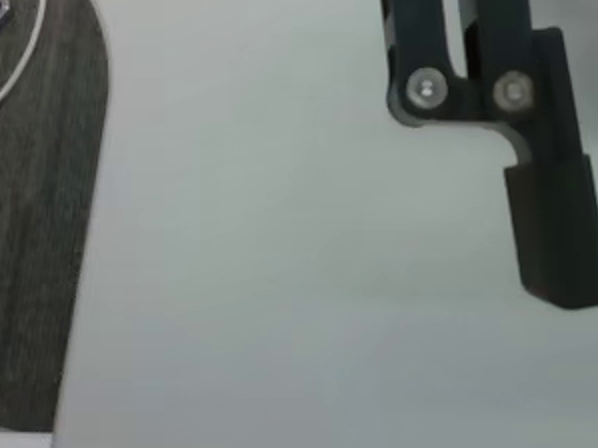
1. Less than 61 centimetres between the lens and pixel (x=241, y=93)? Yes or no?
Yes.
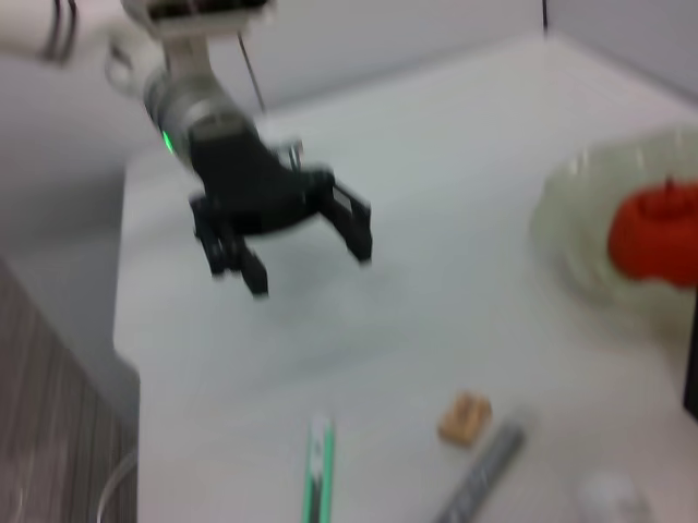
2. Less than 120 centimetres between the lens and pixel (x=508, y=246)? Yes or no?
Yes.
